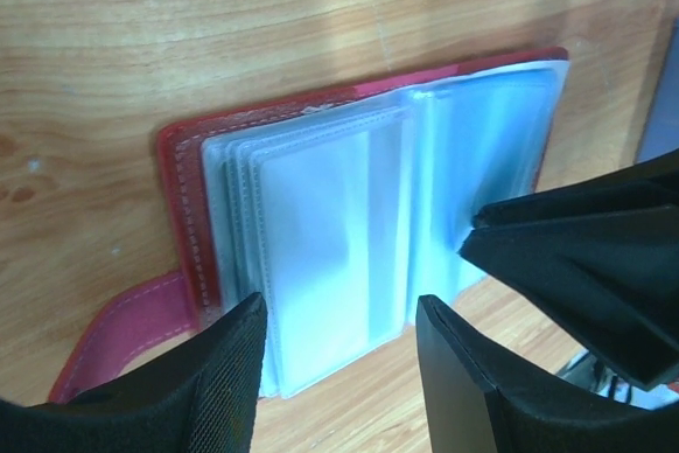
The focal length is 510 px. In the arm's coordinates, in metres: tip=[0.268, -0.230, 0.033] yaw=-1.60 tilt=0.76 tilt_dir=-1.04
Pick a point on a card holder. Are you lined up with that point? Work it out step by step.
Card holder: at (347, 186)
Spot straight below the gripper: (316, 278)
Offset right in the image: about 0.012 m
Offset up in the image: about 0.029 m
Image right, in the arm's axes = (cos(yaw), sin(yaw)) = (cos(-1.60), sin(-1.60)) = (-0.029, -1.000)
Image up, in the arm's axes = (-sin(yaw), cos(yaw)) = (1.000, -0.029)
Move = offset right * image right + offset up * image up = 0.012 * (-0.029, -1.000) + 0.029 * (1.000, -0.029) = (0.029, -0.013) m
New position = tip + move = (0.268, -0.230) + (0.029, -0.013) = (0.297, -0.243) m
Distance to move = sqrt(0.029^2 + (-0.013)^2) = 0.032 m
Lined up (within 0.02 m)? 0.032 >= 0.02, so no
